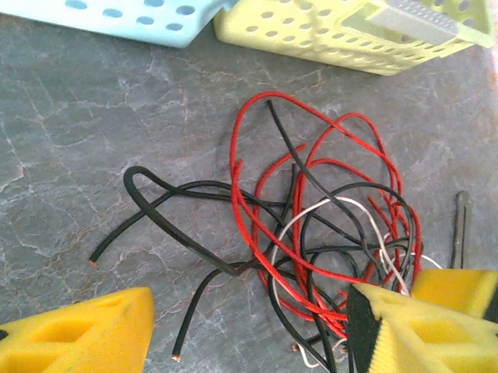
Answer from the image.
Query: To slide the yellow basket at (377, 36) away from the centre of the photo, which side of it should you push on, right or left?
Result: Left
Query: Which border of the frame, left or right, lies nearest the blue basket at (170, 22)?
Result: Left
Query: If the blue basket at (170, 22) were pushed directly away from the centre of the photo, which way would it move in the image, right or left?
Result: Left
